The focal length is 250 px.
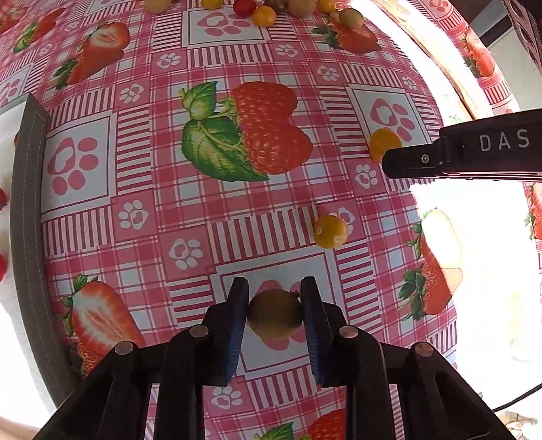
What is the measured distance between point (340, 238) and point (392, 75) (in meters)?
0.181

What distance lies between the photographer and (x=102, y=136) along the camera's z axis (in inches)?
5.38

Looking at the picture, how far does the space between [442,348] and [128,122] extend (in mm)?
301

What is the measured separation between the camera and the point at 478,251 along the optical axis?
0.179 meters

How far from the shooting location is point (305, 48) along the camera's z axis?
0.591ft

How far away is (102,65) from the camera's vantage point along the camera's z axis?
0.144m

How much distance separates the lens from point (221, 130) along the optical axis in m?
0.152

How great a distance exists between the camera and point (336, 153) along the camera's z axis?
164 millimetres

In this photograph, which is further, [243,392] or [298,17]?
[298,17]

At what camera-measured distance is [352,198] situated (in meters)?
0.160

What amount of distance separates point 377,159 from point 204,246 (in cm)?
13.2

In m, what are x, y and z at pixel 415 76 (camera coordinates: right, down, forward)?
(0.155, -0.156, 0.204)

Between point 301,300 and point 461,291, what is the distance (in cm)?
16.8

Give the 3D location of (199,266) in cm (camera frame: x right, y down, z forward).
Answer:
(-4.1, 2.6, 13.6)

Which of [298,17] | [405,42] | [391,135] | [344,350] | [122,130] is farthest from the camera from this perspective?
[405,42]

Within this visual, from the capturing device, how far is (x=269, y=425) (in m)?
0.123

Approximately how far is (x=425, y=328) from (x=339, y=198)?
125mm

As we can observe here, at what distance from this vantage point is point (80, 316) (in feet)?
0.377

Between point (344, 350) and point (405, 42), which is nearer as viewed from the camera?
point (344, 350)

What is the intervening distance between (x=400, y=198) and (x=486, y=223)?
13.1cm

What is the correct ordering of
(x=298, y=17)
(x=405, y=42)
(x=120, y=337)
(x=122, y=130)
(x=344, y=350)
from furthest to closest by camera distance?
(x=405, y=42), (x=298, y=17), (x=122, y=130), (x=120, y=337), (x=344, y=350)

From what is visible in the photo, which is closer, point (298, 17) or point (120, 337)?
point (120, 337)

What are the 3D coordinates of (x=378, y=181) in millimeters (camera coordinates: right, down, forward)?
(78, -28, 167)
